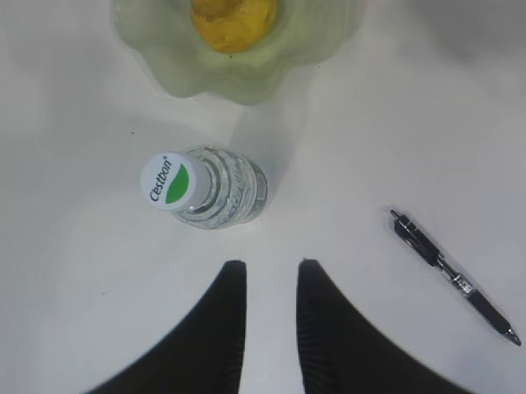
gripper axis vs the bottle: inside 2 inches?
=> yes
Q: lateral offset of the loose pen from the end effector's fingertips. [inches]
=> right 6.1
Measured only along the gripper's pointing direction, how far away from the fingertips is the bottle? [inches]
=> 4.3
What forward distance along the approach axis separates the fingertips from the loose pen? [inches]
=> 7.5
